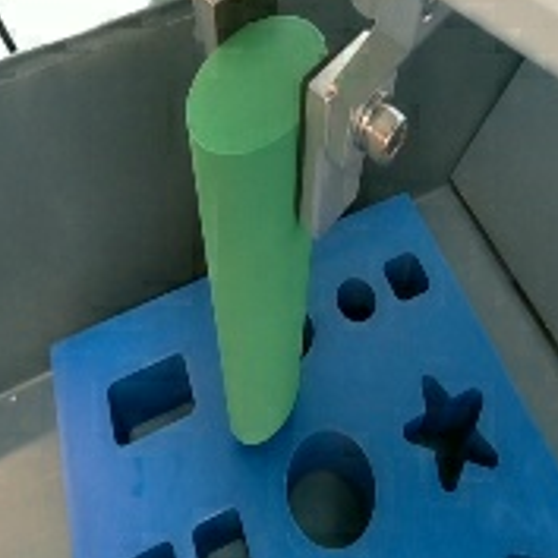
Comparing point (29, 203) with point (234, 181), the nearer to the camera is point (234, 181).
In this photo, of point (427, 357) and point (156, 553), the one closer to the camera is point (156, 553).
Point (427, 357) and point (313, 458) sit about 2.9 in from each other.
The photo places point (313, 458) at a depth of 10.9 in.
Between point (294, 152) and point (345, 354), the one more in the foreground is point (294, 152).
